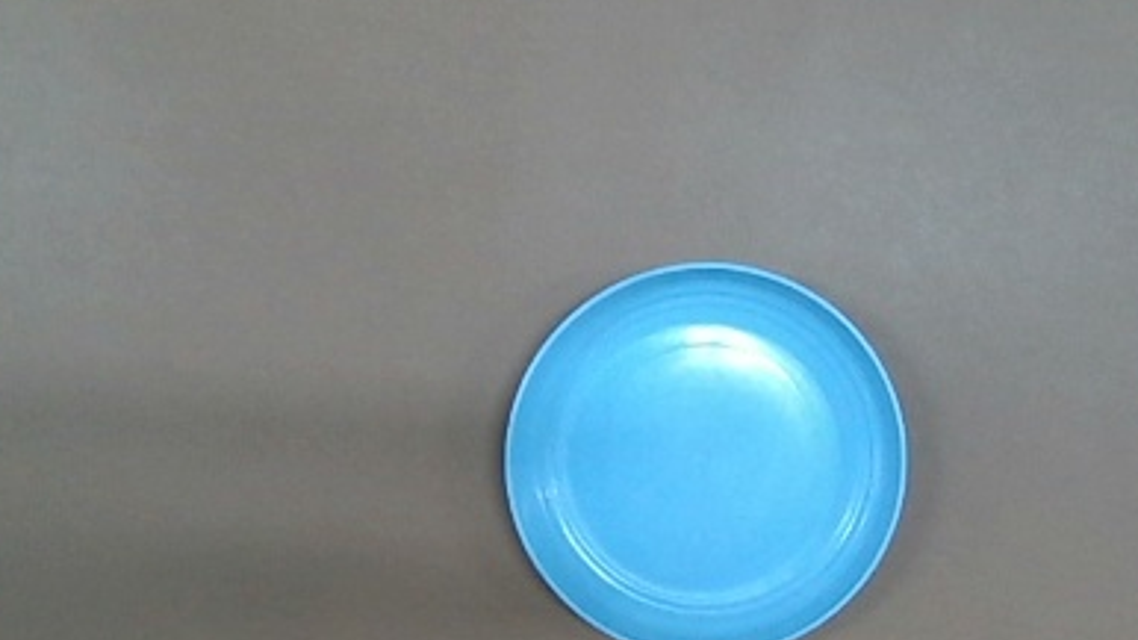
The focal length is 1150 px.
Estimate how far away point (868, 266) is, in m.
0.571
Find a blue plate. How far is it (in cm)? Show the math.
Position in the image: (706, 429)
Opposite edges: (566, 601), (847, 320)
Span in pixels = √((847 - 566)² + (601 - 320)²) = 397 px
Actual span ≈ 19.8 cm
Distance = focal length × actual span / span in pixels = 1150 × 19.8 / 397 = 57.4 cm
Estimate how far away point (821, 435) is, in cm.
57.6
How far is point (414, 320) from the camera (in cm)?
58.0
